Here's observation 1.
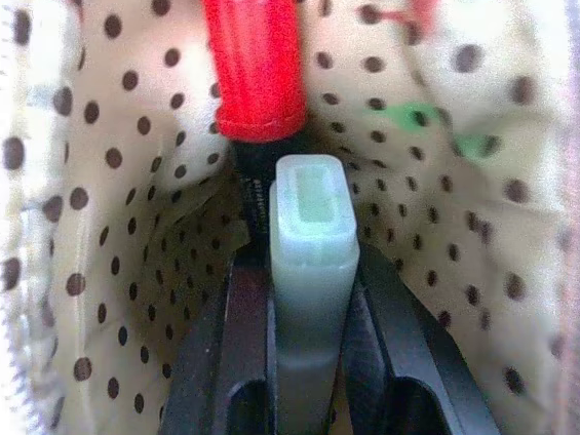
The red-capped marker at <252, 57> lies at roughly 0.073 m from the camera.
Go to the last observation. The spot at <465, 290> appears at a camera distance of 0.080 m.
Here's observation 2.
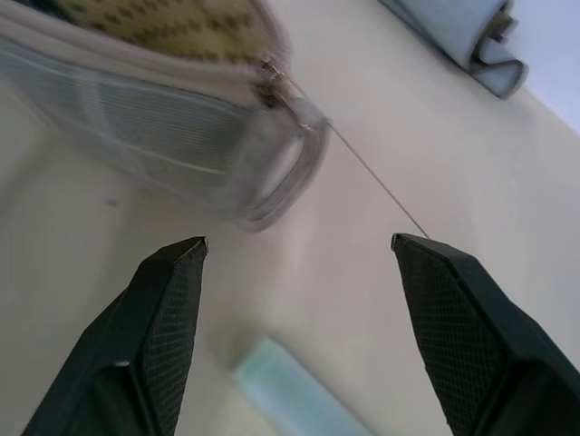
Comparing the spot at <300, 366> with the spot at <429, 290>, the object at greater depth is the spot at <300, 366>.
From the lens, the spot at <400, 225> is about 0.278 m away.
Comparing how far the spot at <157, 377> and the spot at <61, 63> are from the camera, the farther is the spot at <61, 63>.
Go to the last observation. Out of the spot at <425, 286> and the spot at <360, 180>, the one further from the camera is the spot at <360, 180>.
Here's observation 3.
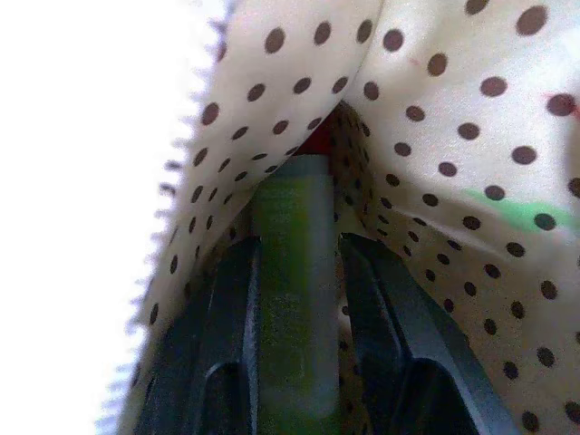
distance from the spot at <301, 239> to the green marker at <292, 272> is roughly 0.010 m
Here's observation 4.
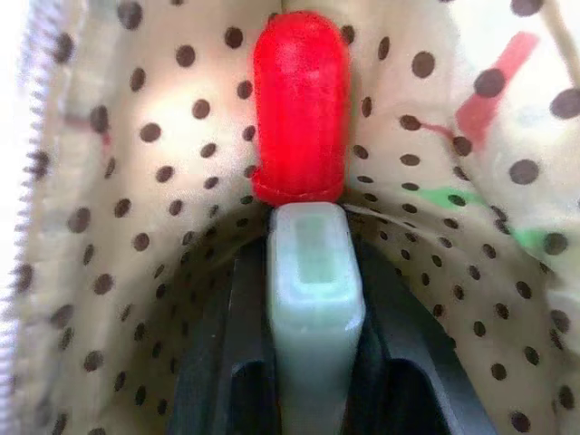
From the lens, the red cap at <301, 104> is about 0.067 m away.
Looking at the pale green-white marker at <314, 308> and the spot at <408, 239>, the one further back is the spot at <408, 239>.
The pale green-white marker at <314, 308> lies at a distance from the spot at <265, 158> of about 0.032 m.
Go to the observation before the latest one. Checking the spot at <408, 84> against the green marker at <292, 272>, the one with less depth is the spot at <408, 84>.
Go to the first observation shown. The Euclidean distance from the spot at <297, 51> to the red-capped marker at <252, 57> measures 0.010 m.
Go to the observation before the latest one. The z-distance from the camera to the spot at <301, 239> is 0.100 m.
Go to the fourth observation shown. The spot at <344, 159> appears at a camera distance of 0.076 m.
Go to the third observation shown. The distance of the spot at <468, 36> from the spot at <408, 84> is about 0.015 m.
